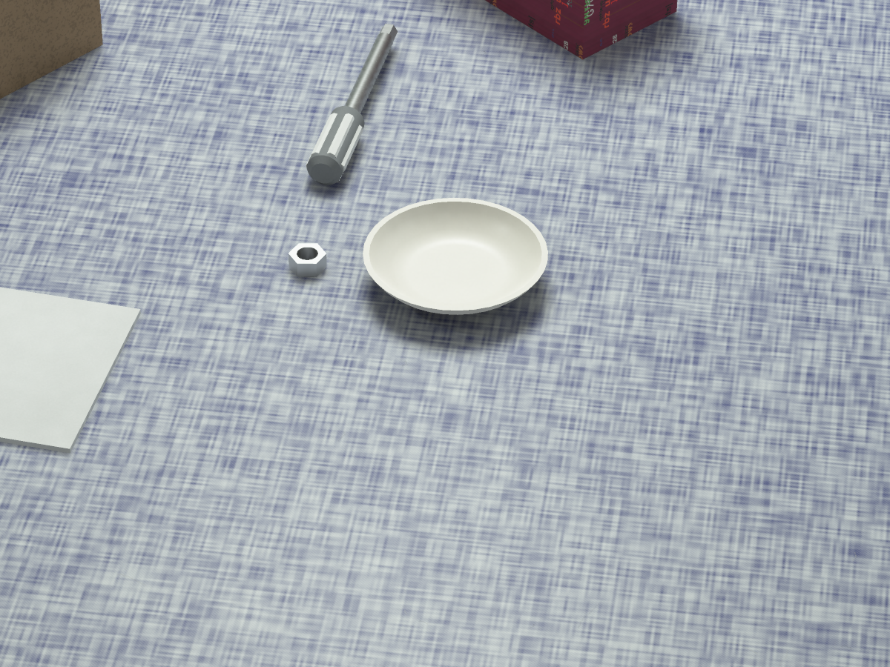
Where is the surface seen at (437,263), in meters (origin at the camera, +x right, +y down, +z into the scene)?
(-0.004, -0.034, 1.514)

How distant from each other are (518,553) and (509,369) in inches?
4.96

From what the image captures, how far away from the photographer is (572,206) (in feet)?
5.109

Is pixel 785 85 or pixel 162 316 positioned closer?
pixel 162 316

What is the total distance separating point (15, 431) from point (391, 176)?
26.3 centimetres

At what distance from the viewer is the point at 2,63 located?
1615 millimetres

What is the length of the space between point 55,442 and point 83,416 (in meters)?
0.021

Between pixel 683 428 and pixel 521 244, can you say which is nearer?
pixel 683 428

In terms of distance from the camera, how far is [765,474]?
1.401 m

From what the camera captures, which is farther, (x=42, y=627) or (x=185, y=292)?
(x=185, y=292)

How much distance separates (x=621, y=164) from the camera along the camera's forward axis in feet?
5.202

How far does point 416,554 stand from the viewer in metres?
1.358

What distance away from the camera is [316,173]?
1.562m

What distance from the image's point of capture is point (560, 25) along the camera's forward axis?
5.446 feet

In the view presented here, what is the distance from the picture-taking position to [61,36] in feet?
5.377

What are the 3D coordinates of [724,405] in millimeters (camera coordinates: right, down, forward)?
(130, 33, 1438)

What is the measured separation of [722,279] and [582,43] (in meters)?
0.199

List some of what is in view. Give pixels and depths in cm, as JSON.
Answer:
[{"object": "nut", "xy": [307, 260], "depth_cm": 150.7}]
